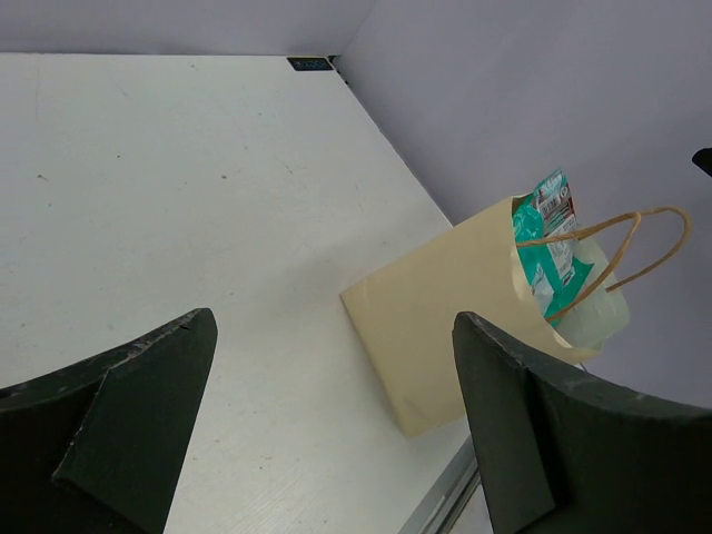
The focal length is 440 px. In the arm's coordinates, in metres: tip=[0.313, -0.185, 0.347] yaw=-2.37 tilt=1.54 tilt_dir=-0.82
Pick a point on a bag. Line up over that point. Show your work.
Bag: at (404, 306)
Going straight down, the gripper lands at: (138, 484)
Gap right in the image: about 0.215 m
Gap up in the image: about 0.195 m
Image right, in the arm's axes = (cos(yaw), sin(yaw)) = (cos(-2.37), sin(-2.37)) = (-0.717, -0.697)
Image up, in the arm's axes = (-sin(yaw), cos(yaw)) = (0.697, -0.717)
Move = gap right * image right + gap up * image up = 0.215 * (-0.717, -0.697) + 0.195 * (0.697, -0.717) = (-0.018, -0.290) m
Goal = tip + move = (0.313, -0.185) + (-0.018, -0.290) = (0.295, -0.475) m
Length of the move = sqrt((-0.018)^2 + (-0.290)^2) = 0.291 m
Lined up before the move (within 0.02 m)? 0.291 >= 0.02, so no
